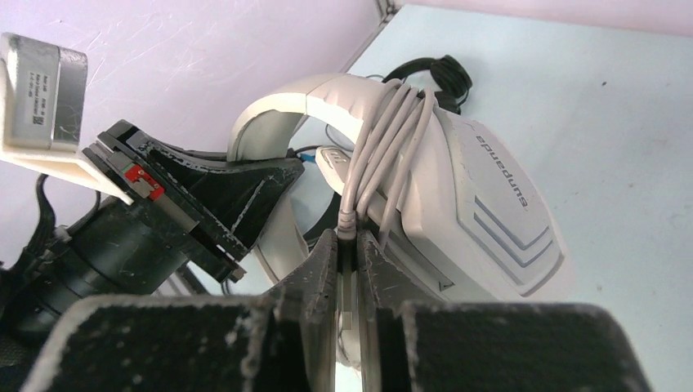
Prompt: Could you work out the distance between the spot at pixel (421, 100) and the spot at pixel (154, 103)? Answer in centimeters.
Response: 54.5 centimeters

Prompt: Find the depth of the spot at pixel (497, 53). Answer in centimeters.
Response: 59.0 centimeters

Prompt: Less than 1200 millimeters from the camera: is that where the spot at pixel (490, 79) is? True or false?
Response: true

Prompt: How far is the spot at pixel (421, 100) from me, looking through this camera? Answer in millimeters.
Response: 160 millimeters

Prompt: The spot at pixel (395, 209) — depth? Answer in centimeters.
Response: 14.2 centimeters

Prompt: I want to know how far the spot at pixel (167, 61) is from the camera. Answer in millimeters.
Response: 553 millimeters

